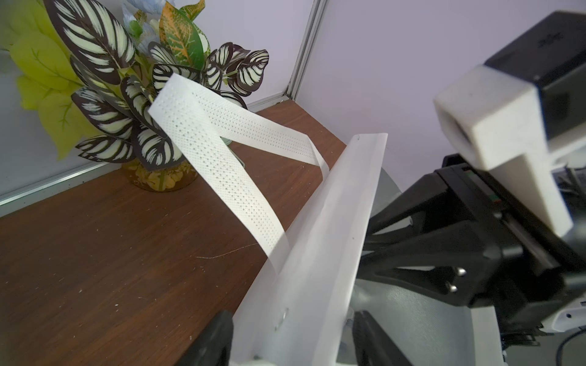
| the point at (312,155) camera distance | 21.8 centimetres |
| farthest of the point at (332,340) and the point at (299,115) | the point at (299,115) |
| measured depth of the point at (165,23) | 20.1 centimetres |
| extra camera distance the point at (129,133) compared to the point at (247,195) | 6.5 centimetres |
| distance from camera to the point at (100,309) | 29.1 centimetres |
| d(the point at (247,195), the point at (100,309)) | 32.9 centimetres |
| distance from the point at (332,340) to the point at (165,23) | 28.5 centimetres |
